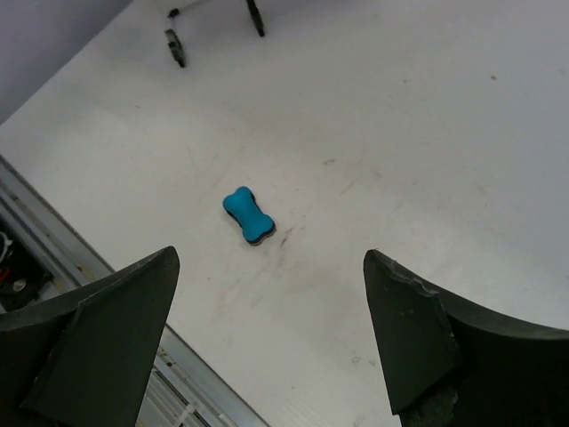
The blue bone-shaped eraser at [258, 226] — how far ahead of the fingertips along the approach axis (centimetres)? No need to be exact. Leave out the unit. 17
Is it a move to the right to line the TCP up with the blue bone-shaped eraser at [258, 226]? Nope.
